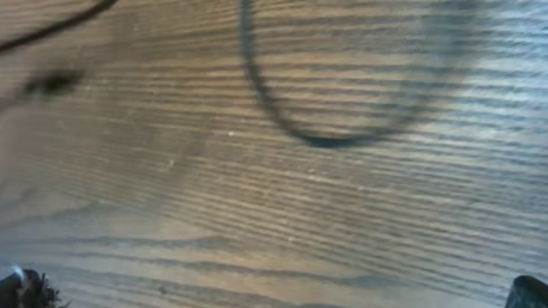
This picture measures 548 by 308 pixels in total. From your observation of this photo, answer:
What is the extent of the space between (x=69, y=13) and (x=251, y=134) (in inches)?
5.92

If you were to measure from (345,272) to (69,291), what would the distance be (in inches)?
8.25

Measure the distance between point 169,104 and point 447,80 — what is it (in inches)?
5.12

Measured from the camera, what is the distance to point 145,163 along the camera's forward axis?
9.23 inches

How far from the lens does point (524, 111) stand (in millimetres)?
125

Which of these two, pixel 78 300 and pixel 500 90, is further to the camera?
pixel 78 300

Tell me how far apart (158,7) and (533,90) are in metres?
0.164

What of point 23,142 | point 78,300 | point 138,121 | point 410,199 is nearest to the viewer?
point 410,199

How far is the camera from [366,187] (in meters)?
0.159

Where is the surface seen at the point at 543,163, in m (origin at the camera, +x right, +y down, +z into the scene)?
(0.074, 0.003, 0.124)

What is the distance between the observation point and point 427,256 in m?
0.149

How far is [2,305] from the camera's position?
0.267 ft

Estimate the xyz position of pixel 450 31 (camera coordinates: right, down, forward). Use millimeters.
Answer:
(53, -37, 134)

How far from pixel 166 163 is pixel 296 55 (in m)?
0.091

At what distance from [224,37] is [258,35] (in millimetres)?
18

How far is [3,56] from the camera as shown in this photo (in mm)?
321

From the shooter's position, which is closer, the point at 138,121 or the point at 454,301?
the point at 454,301

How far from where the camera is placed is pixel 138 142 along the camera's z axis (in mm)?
236

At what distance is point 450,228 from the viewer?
5.62 inches

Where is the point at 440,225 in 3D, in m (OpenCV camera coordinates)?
(0.053, 0.023, 0.145)

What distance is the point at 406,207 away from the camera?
15.1 centimetres

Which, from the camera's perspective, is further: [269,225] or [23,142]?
[23,142]

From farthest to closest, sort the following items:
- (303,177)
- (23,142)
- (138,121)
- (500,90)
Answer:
(23,142) → (138,121) → (303,177) → (500,90)
